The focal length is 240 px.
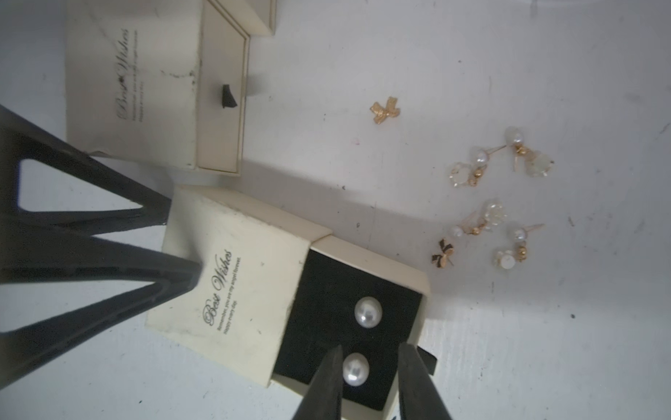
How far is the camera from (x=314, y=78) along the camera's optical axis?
149 mm

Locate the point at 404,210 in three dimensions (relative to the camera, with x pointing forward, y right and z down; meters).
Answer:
(0.142, 0.041, 0.000)

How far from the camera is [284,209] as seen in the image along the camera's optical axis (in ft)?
0.510

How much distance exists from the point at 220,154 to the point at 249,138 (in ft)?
0.071

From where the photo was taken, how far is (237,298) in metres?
0.124

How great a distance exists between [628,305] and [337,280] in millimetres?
156

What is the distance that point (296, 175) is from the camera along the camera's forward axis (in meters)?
0.153

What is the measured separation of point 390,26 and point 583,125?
4.54 inches

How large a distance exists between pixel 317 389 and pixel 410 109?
0.133m

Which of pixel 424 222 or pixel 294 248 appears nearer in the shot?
pixel 294 248

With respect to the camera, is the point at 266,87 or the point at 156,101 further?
the point at 266,87

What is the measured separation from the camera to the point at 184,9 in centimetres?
12.6

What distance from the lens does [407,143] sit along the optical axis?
0.461 feet

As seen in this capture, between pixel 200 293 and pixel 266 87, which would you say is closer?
pixel 200 293

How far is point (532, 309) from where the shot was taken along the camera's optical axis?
131 millimetres

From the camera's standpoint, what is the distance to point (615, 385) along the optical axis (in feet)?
0.405

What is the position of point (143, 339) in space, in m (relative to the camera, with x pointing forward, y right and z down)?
(0.181, -0.139, 0.088)

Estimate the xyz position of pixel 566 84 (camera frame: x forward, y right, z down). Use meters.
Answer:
(0.124, 0.122, -0.061)

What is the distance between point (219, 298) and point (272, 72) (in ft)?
0.411

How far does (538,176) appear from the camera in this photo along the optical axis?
0.128 metres

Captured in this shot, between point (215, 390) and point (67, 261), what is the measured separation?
13.2 centimetres
